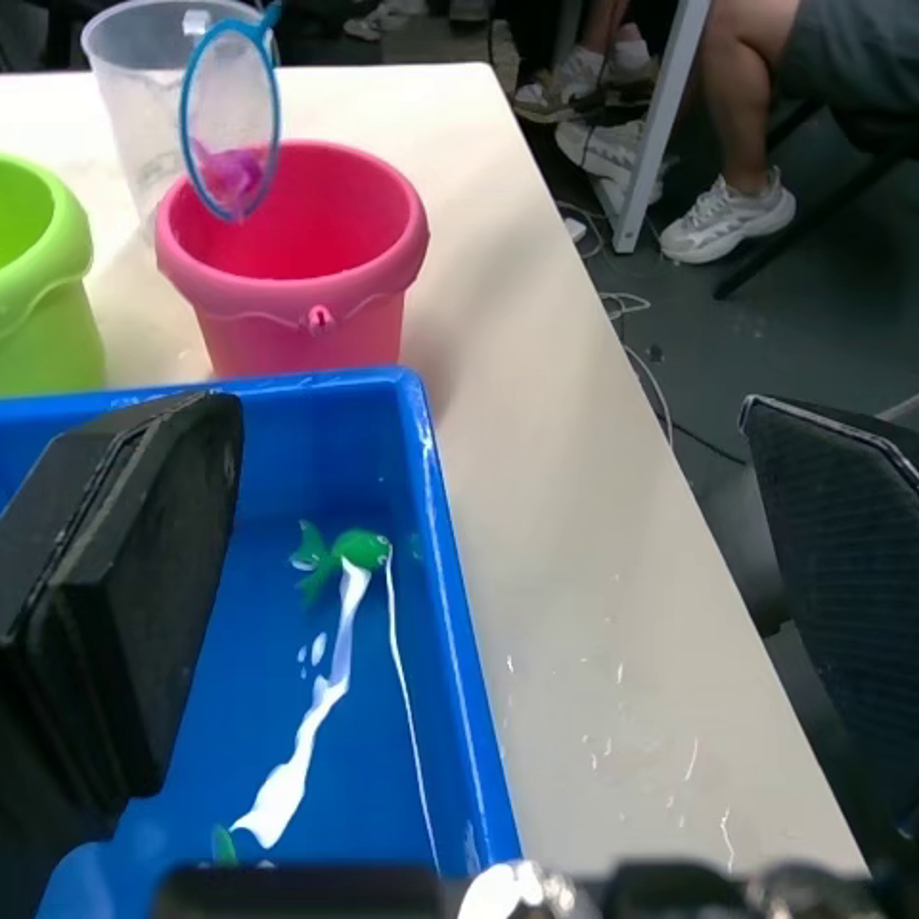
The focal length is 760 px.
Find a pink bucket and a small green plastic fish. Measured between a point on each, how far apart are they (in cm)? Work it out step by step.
Pink bucket: at (293, 288), depth ≈ 27.1 cm
Small green plastic fish: at (362, 546), depth ≈ 28.8 cm
Offset in the image plane ≈ 9.8 cm
Depth offset = 28.8 - 27.1 = 1.7 cm
Distance = √(offset in the image plane² + depth offset²) = √(9.8² + 1.7²) = 9.9 cm
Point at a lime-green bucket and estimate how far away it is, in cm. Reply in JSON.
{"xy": [10, 320], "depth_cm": 28.1}
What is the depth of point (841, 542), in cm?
7.7
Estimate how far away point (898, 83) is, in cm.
108.6
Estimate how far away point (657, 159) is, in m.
1.33
